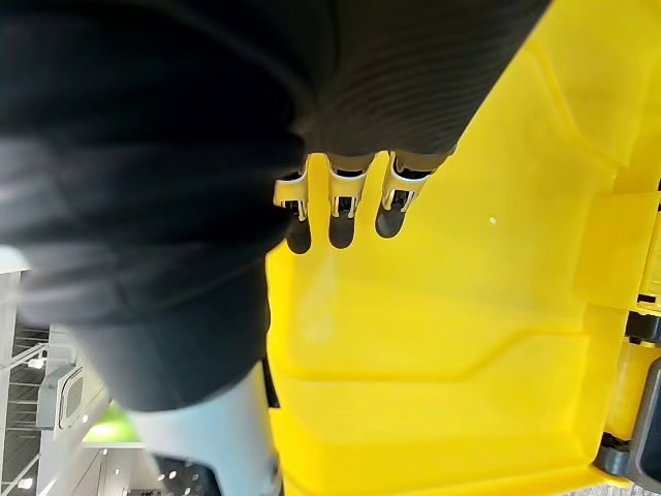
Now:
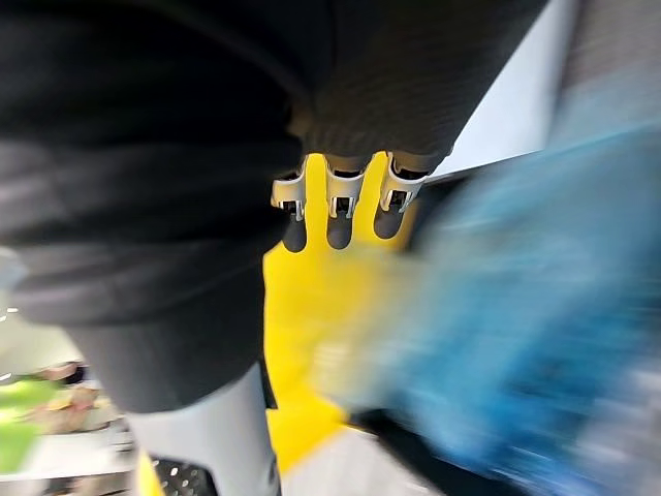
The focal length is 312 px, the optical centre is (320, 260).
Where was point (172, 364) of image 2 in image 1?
on the gripper
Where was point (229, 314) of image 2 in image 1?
on the gripper
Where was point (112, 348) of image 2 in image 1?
on the gripper
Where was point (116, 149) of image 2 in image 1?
on the gripper
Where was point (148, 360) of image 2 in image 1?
on the gripper
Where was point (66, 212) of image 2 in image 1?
on the gripper
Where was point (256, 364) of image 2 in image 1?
on the gripper
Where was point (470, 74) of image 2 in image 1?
on the gripper
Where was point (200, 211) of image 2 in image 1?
on the gripper
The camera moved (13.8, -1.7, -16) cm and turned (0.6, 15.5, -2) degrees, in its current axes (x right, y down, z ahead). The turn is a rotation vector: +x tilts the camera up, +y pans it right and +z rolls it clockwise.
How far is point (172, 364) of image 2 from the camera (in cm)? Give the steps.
In image 1: it moves with the camera, so can't triangulate
Estimated depth ≈ 5.6 cm
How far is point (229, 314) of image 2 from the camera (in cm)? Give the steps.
In image 1: it moves with the camera, so can't triangulate
Estimated depth ≈ 5.8 cm
